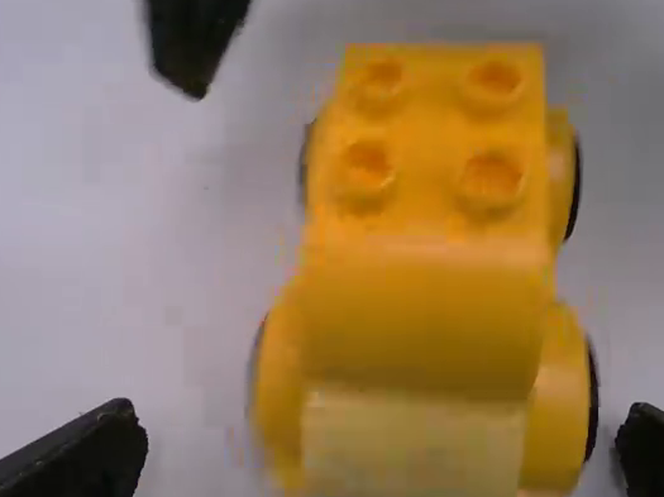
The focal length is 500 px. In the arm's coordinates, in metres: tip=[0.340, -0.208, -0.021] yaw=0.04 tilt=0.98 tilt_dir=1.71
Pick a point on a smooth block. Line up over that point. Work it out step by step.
Smooth block: at (423, 321)
Spot straight below the gripper: (378, 429)
Offset right in the picture ≈ 0.011 m
Offset up in the picture ≈ 0.008 m
Picture right, in the arm's axes = (cos(yaw), sin(yaw)) = (cos(0.04), sin(0.04)) = (0.999, 0.040)
Picture up, in the arm's axes = (-sin(yaw), cos(yaw)) = (-0.040, 0.999)
Move = offset right × picture right + offset up × picture up = 0.011 × (0.999, 0.040) + 0.008 × (-0.040, 0.999) = (0.011, 0.008) m
New position = tip + move = (0.340, -0.208) + (0.011, 0.008) = (0.351, -0.200) m
Length of the move = √(0.011² + 0.008²) = 0.014 m
Already lined up (within 0.02 m)? 0.014 < 0.02, so yes
